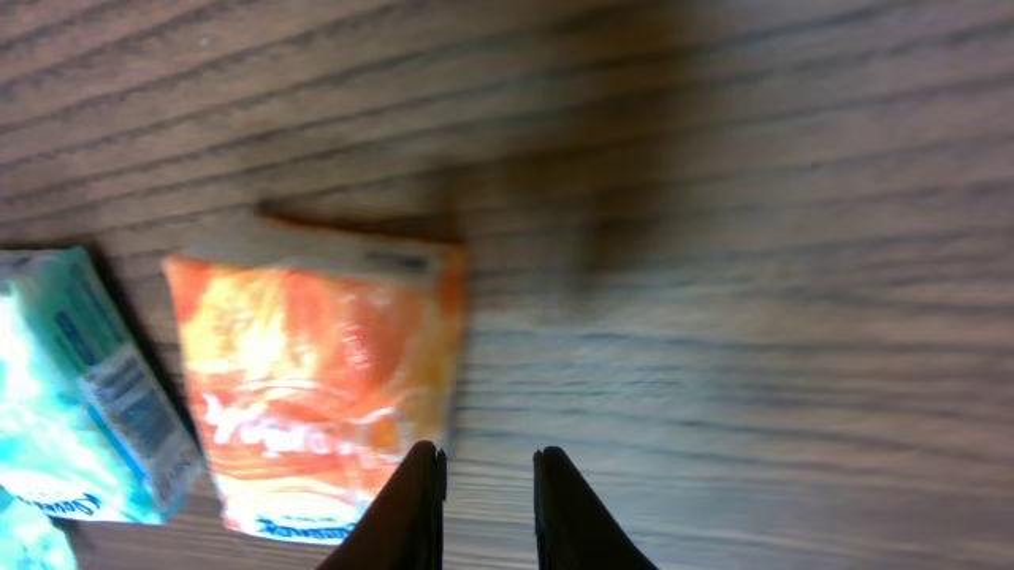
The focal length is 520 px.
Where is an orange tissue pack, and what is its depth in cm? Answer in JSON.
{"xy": [319, 309], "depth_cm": 9.1}
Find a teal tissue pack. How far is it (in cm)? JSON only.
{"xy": [100, 456], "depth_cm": 12.6}
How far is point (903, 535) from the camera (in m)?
0.123
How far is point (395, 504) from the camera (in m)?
0.069
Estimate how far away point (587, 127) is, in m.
0.095
